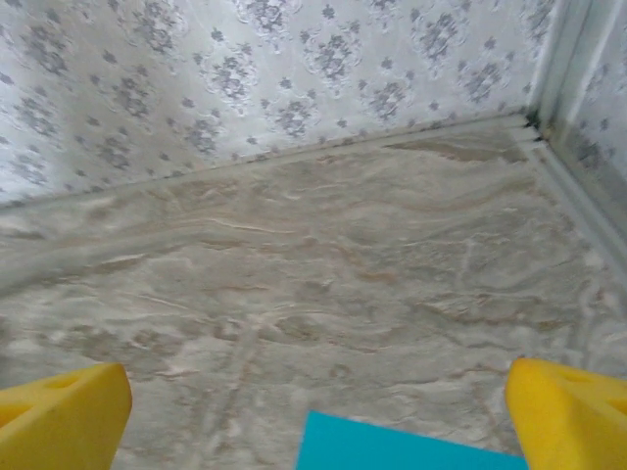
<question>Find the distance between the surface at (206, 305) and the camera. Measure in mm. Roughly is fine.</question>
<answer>351</answer>
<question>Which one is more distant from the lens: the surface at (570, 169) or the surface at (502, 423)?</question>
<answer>surface at (570, 169)</answer>
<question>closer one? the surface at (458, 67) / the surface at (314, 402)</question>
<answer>surface at (314, 402)</answer>
